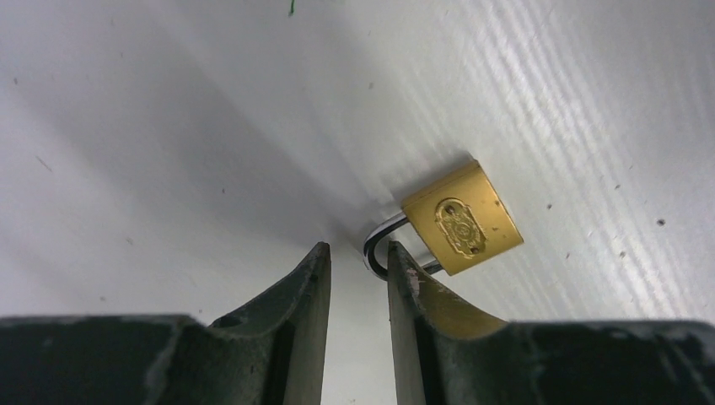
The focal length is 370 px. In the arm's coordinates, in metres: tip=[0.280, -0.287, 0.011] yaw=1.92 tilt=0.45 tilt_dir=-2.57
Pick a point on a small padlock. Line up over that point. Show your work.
Small padlock: at (455, 213)
Spot straight below the gripper: (358, 248)
Offset right in the picture ≈ 0.037 m
Offset up in the picture ≈ 0.022 m
Picture right, in the arm's axes = (cos(yaw), sin(yaw)) = (cos(1.92), sin(1.92)) = (-0.342, 0.940)
Picture up, in the arm's axes = (-sin(yaw), cos(yaw)) = (-0.940, -0.342)
Move = offset right × picture right + offset up × picture up = 0.037 × (-0.342, 0.940) + 0.022 × (-0.940, -0.342) = (-0.033, 0.027) m
Goal = tip + move = (0.280, -0.287) + (-0.033, 0.027) = (0.247, -0.260) m
Length of the move = √((-0.033)² + 0.027²) = 0.043 m
Already lined up (within 0.02 m)? 0.043 ≥ 0.02, so no
